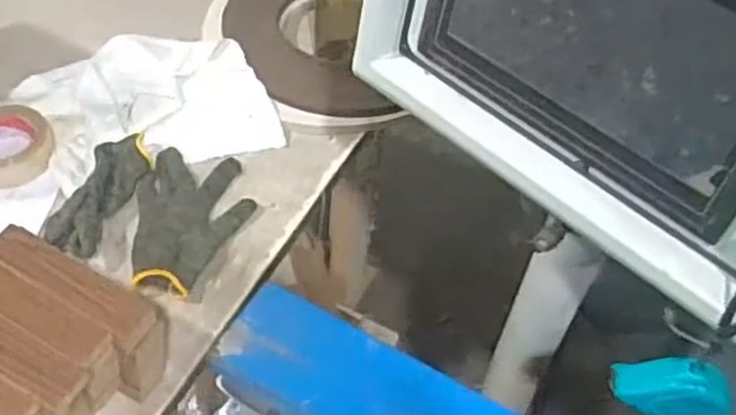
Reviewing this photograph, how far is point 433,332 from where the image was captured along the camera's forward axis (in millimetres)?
1829

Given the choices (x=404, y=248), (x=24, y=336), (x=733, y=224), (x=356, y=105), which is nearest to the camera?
(x=733, y=224)

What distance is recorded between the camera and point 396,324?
189.4 centimetres

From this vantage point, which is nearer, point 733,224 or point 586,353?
point 733,224

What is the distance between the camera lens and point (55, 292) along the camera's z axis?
68.7 centimetres

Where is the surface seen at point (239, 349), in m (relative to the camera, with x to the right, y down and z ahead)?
(-0.115, 0.124, 0.704)

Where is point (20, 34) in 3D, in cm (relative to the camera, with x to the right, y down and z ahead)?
(-51.9, -25.7, 113.0)

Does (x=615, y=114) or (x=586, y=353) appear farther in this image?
(x=586, y=353)

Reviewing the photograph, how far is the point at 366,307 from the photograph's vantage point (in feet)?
6.376

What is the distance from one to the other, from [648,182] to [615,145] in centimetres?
3.4

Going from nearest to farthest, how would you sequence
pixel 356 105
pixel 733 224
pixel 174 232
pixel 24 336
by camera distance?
1. pixel 733 224
2. pixel 24 336
3. pixel 174 232
4. pixel 356 105

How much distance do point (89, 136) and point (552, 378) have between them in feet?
3.846

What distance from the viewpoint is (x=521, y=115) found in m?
0.608

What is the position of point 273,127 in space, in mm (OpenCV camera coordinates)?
(-126, -108, 1035)

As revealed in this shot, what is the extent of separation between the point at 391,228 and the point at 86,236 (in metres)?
1.052

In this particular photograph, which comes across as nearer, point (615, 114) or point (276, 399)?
point (615, 114)

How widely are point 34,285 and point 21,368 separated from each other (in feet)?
0.251

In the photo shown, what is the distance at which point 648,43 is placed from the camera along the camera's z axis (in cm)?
50.0

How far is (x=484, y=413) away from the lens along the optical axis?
2.229 feet

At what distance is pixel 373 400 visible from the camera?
2.259ft

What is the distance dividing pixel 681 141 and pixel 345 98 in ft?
1.948

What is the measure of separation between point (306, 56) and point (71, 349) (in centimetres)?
59.4

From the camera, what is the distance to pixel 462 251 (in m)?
1.731
